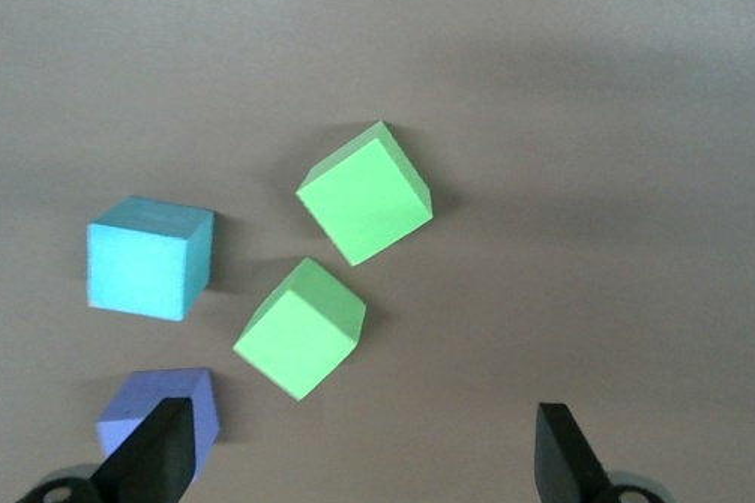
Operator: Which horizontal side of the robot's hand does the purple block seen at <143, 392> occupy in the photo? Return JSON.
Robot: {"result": "left"}
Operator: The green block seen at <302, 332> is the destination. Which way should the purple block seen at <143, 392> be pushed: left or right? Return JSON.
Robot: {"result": "right"}
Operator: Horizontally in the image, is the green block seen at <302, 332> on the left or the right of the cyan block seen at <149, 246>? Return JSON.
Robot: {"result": "right"}
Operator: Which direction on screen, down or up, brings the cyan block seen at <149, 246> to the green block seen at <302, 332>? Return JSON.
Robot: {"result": "down"}
